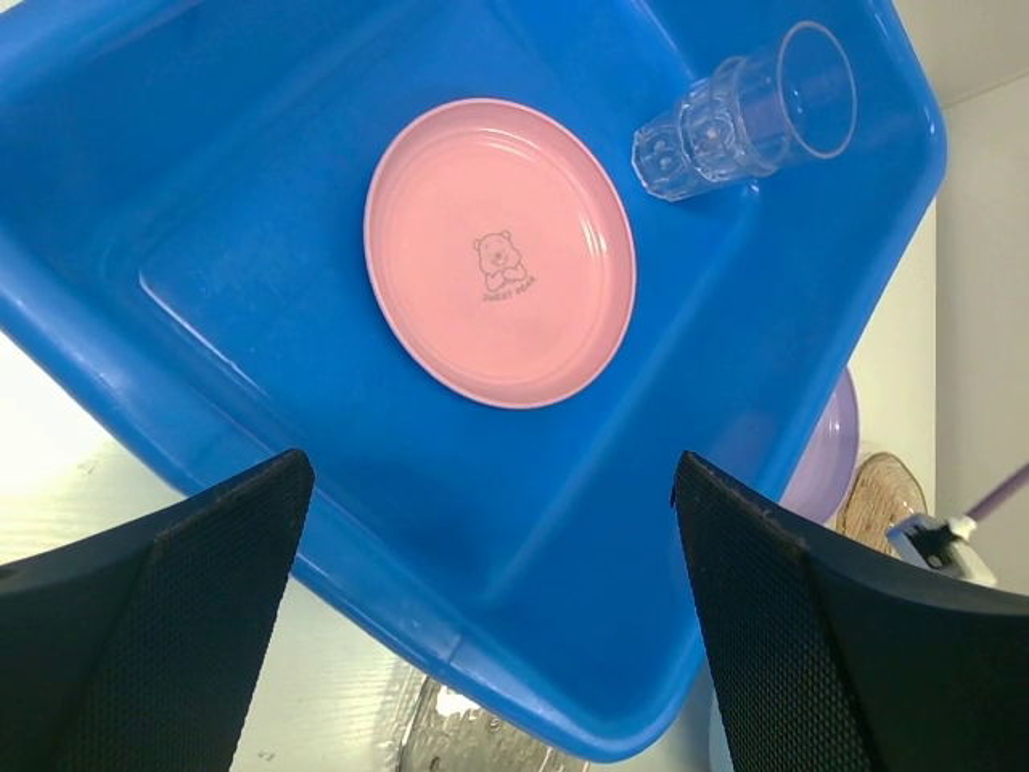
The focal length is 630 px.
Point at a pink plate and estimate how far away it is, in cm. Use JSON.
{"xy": [499, 237], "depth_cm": 42.0}
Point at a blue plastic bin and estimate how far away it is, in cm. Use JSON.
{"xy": [195, 143], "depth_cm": 33.0}
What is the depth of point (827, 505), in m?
0.576
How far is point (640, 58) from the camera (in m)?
0.503
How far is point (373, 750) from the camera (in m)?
0.371
